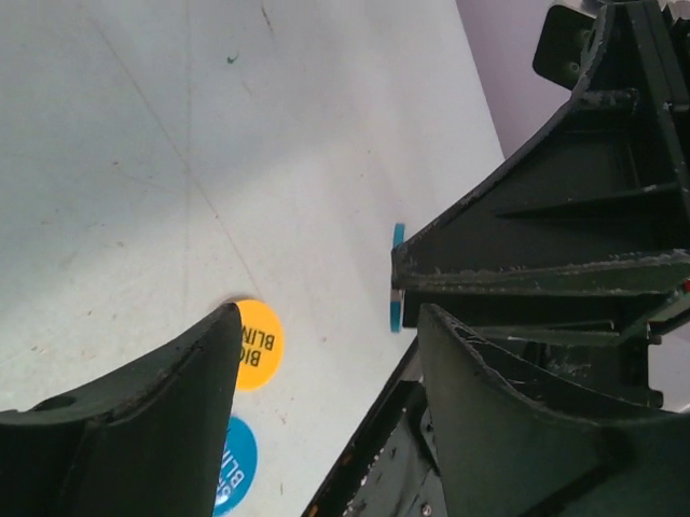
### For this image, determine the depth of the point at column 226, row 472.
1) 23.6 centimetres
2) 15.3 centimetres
1)

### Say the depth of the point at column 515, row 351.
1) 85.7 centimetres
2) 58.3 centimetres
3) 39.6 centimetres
3)

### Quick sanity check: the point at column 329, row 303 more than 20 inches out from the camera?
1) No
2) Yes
1)

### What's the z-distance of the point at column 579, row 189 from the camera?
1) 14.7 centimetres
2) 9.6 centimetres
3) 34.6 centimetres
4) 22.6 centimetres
1)

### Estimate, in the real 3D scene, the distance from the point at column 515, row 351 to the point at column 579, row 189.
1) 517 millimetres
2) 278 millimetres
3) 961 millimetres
2)

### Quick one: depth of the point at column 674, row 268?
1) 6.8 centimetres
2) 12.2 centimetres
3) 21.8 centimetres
2)

